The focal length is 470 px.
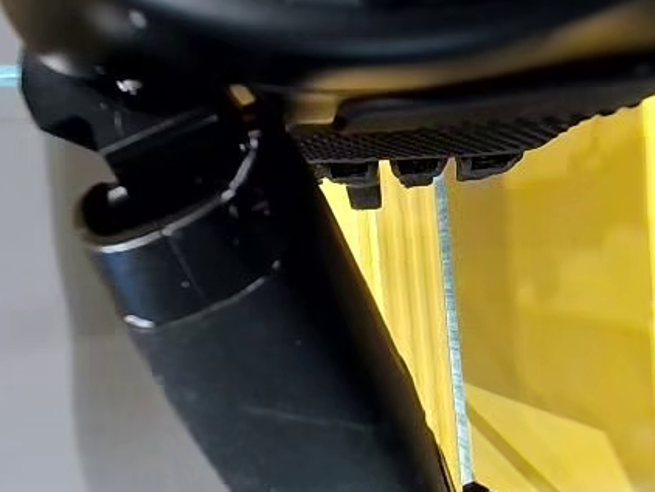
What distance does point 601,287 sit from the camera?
559mm

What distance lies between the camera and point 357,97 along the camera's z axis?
0.062 meters

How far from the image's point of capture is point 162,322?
63 mm

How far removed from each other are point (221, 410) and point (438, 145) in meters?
0.056

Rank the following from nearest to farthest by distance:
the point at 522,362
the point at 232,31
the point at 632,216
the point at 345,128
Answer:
the point at 232,31 → the point at 345,128 → the point at 632,216 → the point at 522,362

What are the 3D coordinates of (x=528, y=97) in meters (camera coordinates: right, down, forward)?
(0.028, -0.021, 0.065)

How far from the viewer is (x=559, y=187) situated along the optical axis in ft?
2.001

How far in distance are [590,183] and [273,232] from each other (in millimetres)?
610

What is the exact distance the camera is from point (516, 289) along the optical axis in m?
0.699

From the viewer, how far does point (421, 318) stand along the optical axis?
12.36 inches

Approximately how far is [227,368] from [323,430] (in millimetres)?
18

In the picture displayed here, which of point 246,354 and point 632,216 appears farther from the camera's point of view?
point 632,216

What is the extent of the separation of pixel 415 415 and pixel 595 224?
57.7cm

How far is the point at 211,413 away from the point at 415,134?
0.054m

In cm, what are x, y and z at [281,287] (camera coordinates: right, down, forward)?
(-0.6, 0.6, 6.2)

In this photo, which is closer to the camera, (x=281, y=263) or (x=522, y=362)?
(x=281, y=263)

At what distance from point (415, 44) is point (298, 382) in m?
0.047

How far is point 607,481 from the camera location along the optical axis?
22.47 inches

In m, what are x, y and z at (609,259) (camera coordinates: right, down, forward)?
(0.342, 0.017, 0.548)

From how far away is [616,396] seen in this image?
551 mm

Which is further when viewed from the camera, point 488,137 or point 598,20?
point 488,137

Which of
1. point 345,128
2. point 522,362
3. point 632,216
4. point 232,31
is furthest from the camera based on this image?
point 522,362

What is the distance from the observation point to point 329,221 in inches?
2.78
